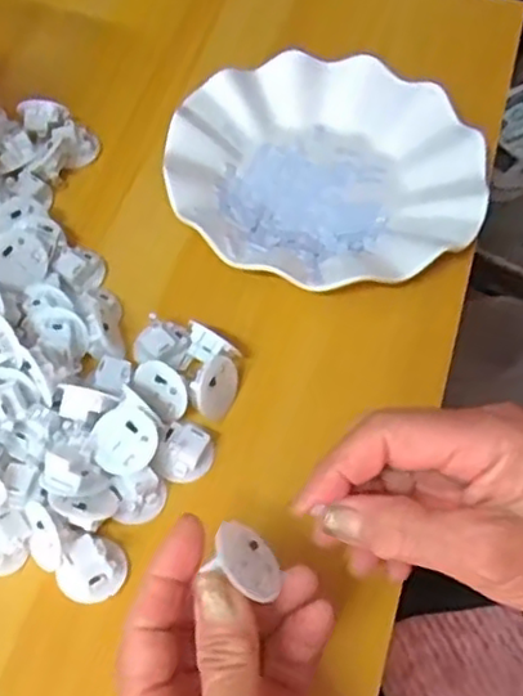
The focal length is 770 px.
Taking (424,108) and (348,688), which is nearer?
(348,688)

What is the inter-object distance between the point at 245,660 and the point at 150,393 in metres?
0.167

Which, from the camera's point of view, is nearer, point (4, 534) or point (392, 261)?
point (4, 534)

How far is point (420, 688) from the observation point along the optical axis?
1.502 ft

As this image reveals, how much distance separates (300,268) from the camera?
445 millimetres

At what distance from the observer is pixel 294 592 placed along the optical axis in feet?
0.956

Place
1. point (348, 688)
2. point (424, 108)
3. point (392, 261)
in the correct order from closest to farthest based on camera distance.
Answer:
point (348, 688) → point (392, 261) → point (424, 108)

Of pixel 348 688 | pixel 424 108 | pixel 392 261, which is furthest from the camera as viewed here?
pixel 424 108

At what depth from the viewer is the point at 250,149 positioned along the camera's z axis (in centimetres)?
51.6

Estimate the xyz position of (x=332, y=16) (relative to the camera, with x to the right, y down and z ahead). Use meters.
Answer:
(0.052, -0.262, 0.676)

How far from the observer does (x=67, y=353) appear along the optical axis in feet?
1.274

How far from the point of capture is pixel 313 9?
67.5 centimetres

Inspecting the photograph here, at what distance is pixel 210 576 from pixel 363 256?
0.806 ft

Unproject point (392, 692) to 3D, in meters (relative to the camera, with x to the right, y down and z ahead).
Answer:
(0.079, 0.210, 0.459)

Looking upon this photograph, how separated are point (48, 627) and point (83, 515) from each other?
0.056 metres

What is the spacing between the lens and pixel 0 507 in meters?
0.348

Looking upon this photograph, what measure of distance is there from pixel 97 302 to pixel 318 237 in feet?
0.455

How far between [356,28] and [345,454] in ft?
1.602

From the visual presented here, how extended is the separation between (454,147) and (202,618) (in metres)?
0.353

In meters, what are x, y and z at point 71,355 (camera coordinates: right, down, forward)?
(-0.098, 0.004, 0.389)

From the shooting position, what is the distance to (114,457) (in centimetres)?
36.1

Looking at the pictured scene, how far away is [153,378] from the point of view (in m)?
0.388
